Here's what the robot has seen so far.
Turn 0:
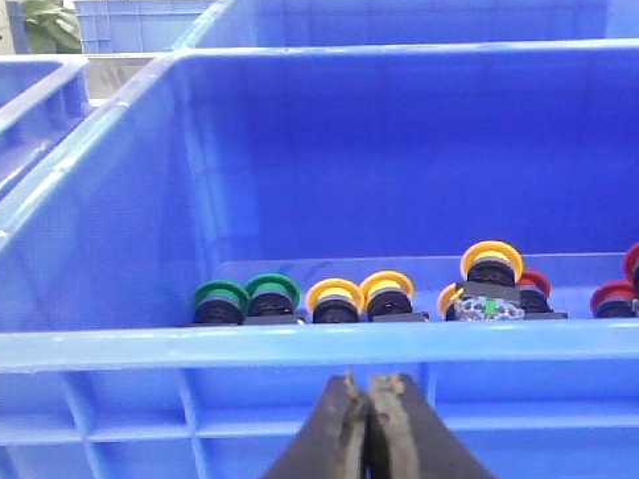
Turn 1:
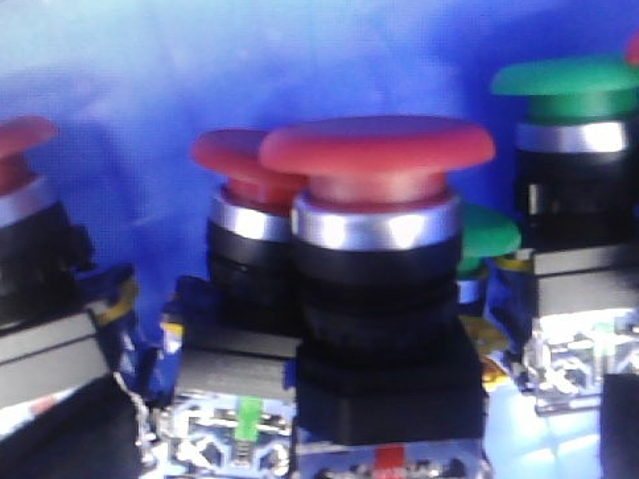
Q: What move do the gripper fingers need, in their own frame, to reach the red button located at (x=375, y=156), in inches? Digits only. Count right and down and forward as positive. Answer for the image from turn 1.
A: (0.1, -2.1, 0.1)
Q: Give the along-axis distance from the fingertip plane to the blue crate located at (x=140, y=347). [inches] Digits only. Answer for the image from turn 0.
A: 1.9
